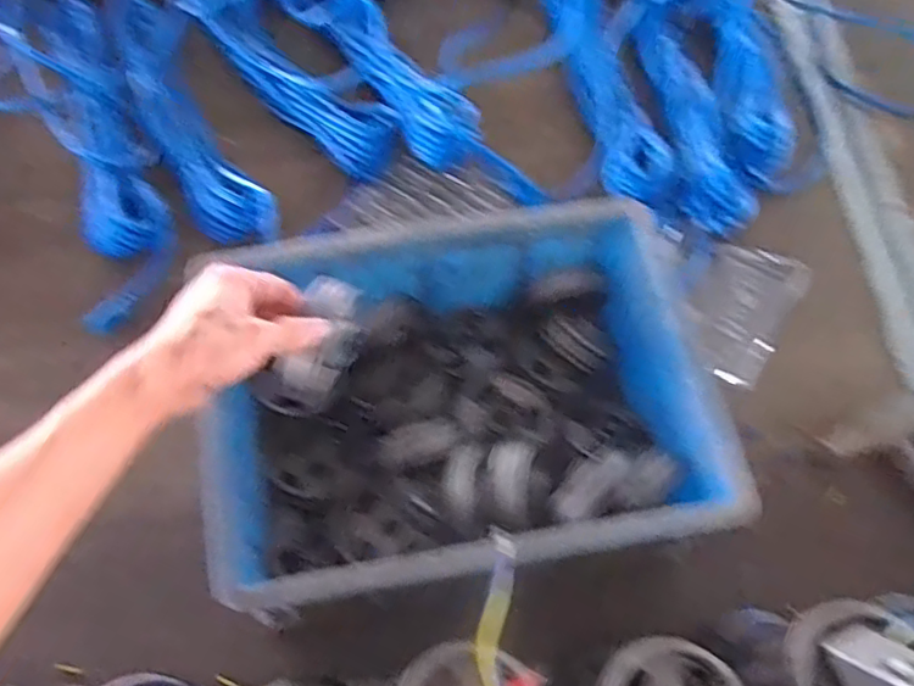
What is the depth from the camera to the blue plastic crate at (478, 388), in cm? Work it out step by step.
Edge pixels: (199, 502), (723, 395)
Real size across the line of sight ≈ 46.4 cm
Size in pixels = √((723 - 199)² + (502 - 395)²) = 535 px
Focal length ≈ 760 px
Depth = focal length · real size / size in pixels = 760 · 46.4 / 535 = 65.9 cm
